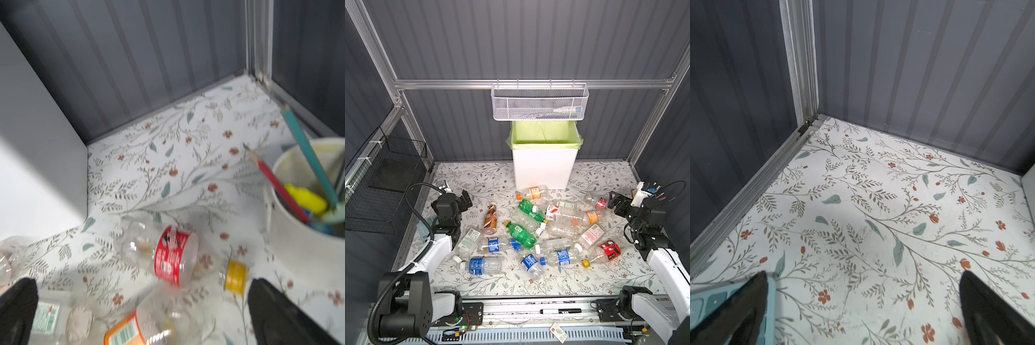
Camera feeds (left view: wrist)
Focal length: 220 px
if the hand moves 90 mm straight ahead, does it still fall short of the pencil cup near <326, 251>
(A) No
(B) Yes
(A) No
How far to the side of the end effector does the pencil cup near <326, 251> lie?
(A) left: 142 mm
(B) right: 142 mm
(B) right: 142 mm
